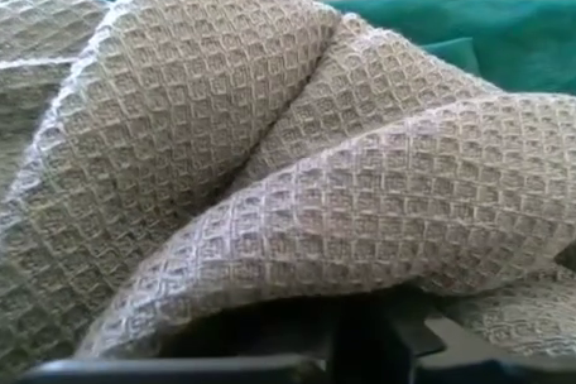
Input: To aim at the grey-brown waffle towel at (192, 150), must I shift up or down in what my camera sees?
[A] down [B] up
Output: [B] up
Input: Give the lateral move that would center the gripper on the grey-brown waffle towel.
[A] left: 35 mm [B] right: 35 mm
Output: [A] left: 35 mm
